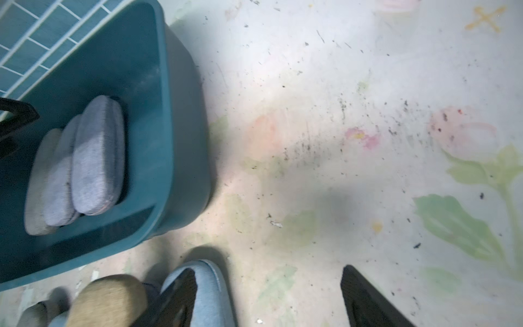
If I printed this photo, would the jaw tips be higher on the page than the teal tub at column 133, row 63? No
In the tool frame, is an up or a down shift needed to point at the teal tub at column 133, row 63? Up
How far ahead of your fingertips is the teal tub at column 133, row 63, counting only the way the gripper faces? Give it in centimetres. Around 23.1 cm
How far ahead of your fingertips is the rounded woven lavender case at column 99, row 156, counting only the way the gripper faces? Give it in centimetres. Around 14.8 cm
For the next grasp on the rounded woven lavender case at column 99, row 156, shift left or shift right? Left
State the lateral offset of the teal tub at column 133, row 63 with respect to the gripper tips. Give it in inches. Left: 7.3 in
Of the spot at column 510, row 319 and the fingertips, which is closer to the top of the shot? The fingertips
